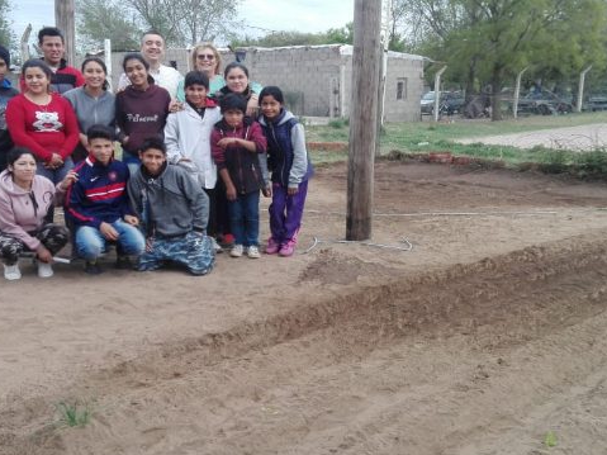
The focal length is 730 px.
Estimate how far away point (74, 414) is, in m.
3.32
